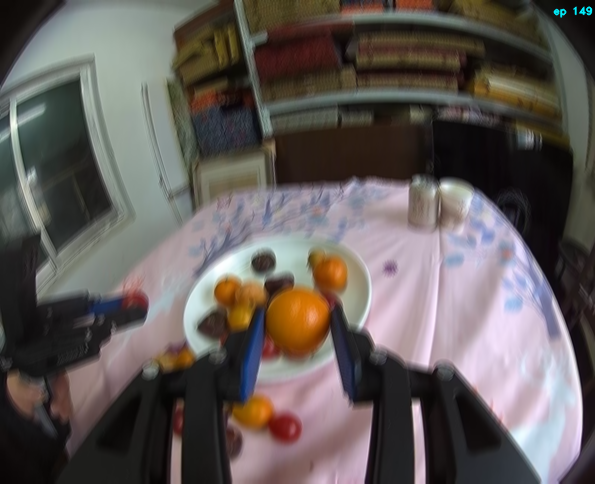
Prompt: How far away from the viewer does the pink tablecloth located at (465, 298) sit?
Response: Maybe 0.248 m.

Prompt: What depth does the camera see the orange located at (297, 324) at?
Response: Approximately 0.107 m.

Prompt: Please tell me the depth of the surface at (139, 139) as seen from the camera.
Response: 1.052 m or so.

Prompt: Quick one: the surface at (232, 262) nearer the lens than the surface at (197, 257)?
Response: Yep.

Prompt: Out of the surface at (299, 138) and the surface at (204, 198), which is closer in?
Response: The surface at (299, 138), by the look of it.

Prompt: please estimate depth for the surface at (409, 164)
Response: Looks like 1.009 m.

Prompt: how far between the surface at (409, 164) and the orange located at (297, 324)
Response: Roughly 1.171 m.

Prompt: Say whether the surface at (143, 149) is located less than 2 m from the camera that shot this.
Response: Yep.

